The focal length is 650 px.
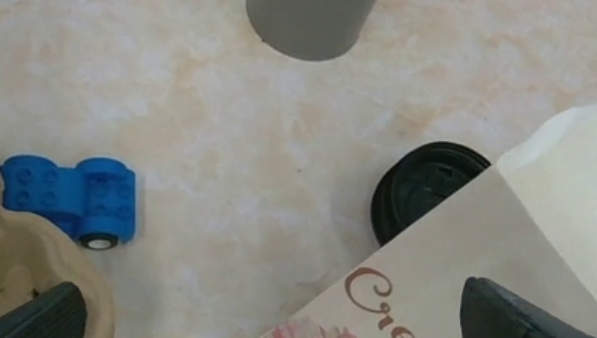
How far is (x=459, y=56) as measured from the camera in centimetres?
61.8

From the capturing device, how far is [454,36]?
627mm

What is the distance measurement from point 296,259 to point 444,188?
121mm

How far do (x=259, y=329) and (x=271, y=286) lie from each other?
0.110 ft

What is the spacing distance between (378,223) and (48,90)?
268mm

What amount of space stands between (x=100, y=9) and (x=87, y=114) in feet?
0.333

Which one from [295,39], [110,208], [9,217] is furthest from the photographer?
[295,39]

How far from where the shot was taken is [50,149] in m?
0.469

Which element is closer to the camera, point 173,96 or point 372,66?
point 173,96

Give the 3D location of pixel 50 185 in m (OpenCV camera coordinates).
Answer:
(-0.162, 0.011, 0.418)

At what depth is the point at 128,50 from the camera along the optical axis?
0.525m

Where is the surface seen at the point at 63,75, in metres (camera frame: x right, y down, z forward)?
(-0.182, -0.072, 0.499)

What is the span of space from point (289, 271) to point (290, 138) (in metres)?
0.112

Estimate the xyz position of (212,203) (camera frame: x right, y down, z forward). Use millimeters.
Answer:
(-65, 26, 483)

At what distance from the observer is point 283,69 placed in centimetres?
55.7

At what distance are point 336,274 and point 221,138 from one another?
0.137 metres

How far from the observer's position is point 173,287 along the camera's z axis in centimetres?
44.7

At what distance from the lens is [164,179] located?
48.3cm

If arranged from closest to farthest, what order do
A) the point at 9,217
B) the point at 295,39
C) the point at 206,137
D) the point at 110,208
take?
the point at 9,217
the point at 110,208
the point at 206,137
the point at 295,39

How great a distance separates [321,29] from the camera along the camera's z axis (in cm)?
53.8

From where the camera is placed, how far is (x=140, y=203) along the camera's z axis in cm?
46.8

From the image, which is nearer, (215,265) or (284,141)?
(215,265)
